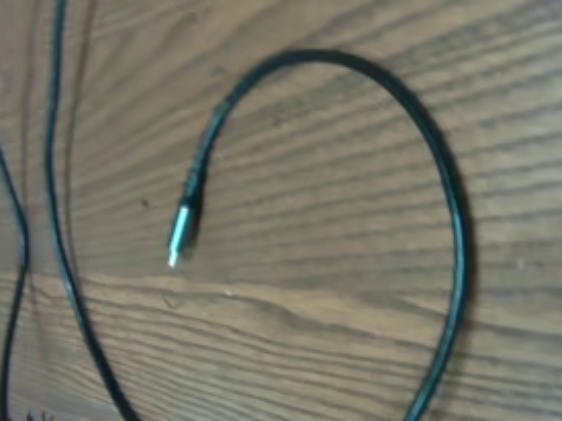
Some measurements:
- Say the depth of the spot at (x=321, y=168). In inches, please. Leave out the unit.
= 9.8
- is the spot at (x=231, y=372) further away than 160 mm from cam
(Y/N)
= Y
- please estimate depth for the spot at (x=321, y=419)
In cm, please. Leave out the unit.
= 25.5
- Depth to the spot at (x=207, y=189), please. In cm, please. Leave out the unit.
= 29.6
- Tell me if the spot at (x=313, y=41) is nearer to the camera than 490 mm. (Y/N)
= Y
